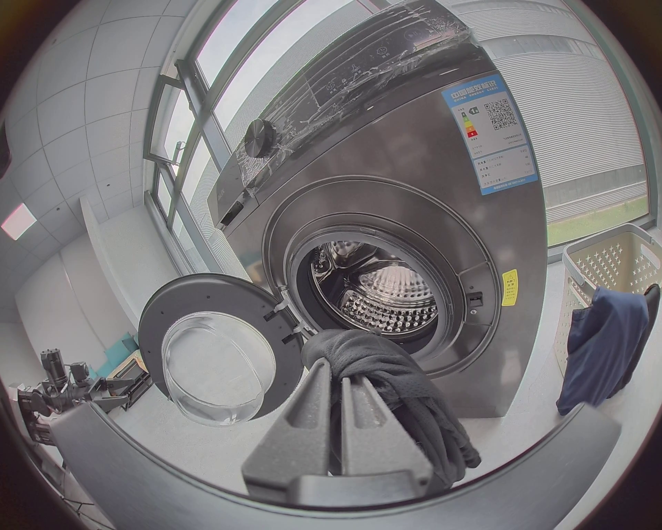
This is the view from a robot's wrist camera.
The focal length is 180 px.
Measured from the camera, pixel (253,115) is 1001 mm away.
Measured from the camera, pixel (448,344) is 254 mm away.
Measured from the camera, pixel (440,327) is 249 mm away.
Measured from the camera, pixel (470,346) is 232 mm away.
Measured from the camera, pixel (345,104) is 152 mm away.
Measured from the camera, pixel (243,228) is 368 mm away.
